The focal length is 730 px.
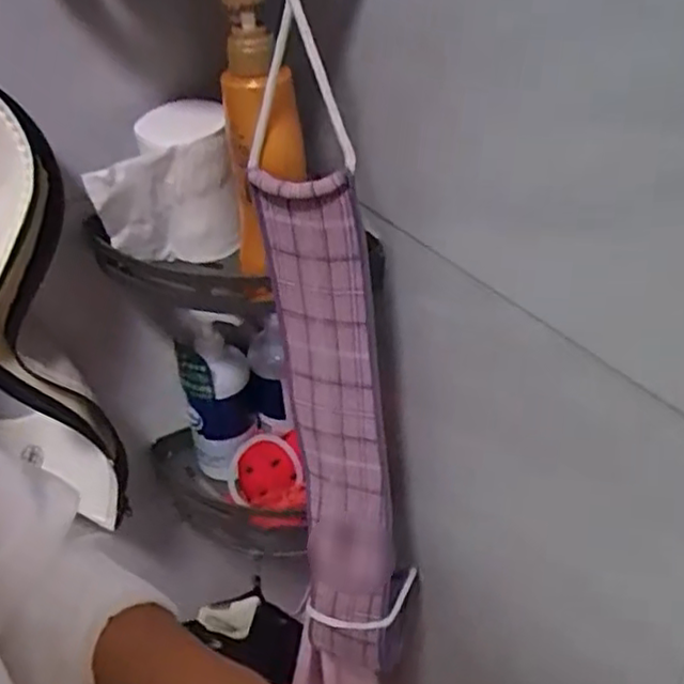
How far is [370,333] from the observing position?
22.37 inches

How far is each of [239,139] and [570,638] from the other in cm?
46.1

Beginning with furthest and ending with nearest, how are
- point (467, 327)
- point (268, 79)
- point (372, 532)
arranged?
point (372, 532) > point (467, 327) > point (268, 79)

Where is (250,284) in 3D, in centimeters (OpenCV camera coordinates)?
(-7.5, -4.7, 59.8)

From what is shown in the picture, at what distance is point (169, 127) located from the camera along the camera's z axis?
59.0 cm

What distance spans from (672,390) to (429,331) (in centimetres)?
23.1

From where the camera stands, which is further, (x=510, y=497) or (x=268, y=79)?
(x=510, y=497)

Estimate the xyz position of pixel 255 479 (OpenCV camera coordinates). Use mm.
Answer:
(-92, 147, 777)

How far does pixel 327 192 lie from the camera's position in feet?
1.602

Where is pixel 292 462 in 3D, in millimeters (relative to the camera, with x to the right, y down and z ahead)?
(-52, 127, 769)

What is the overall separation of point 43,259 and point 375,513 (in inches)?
14.35

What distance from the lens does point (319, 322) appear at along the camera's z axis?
57.6 cm

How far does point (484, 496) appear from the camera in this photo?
1.945 feet

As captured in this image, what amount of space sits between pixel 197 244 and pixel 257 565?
378mm

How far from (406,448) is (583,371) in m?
0.244

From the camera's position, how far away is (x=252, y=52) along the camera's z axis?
1.584 feet

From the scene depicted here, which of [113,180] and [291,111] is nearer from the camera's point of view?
[291,111]

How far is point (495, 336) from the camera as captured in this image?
51.8 centimetres

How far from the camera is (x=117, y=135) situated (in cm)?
63.8

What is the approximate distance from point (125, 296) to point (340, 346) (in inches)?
11.37

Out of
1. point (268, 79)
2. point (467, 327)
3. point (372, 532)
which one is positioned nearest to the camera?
point (268, 79)

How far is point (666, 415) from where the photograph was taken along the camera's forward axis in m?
0.407
